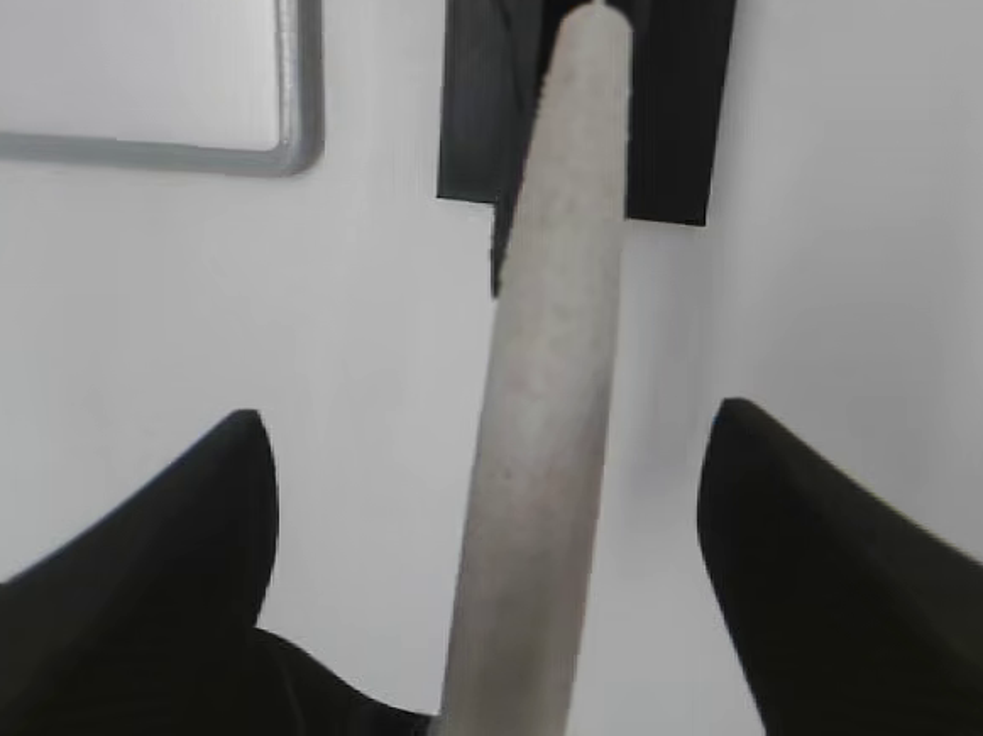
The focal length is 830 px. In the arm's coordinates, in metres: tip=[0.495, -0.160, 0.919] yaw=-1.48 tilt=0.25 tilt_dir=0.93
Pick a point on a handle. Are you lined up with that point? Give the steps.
Handle: pixel (545, 346)
Where the gripper would land: (491, 472)
Error right in the picture ≈ 0.009 m
Error up in the picture ≈ 0.023 m
Picture right, in the arm's axes = (cos(yaw), sin(yaw)) = (cos(-1.48), sin(-1.48)) = (0.091, -0.996)
Picture up, in the arm's axes = (-sin(yaw), cos(yaw)) = (0.996, 0.091)
Move = error right × picture right + error up × picture up = 0.009 × (0.091, -0.996) + 0.023 × (0.996, 0.091) = (0.024, -0.007) m
Target = tip + move = (0.495, -0.160) + (0.024, -0.007) = (0.519, -0.167) m
Distance to move = √(0.024² + (-0.007)²) = 0.025 m
Lined up (within 0.02 m)? 0.025 ≥ 0.02, so no
